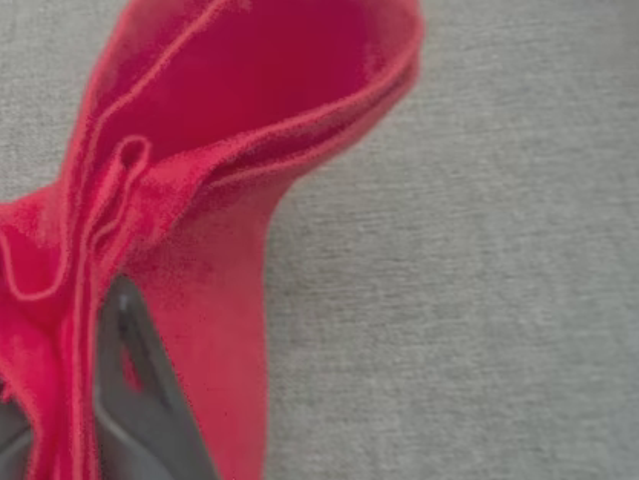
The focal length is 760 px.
Please tell me the depth of the surface at (469, 345) as seen from the camera.
Answer: About 16.4cm.
How far away does the surface at (503, 270) sit from the point where this was shot?
Answer: About 17.4cm.
depth from camera for the surface at (222, 381)
Answer: About 14.4cm.
Along the viewing direction, how far away is the surface at (293, 295)?
Answer: About 16.5cm.
the depth at the surface at (267, 287)?
Answer: About 16.6cm.
Estimate depth: the surface at (526, 397).
Answer: About 16.0cm.
Could you work out the distance between the surface at (526, 397) and the surface at (222, 381)?
Answer: About 5.6cm.
Give me the range from the camera to the surface at (463, 477).
Answer: About 15.1cm.
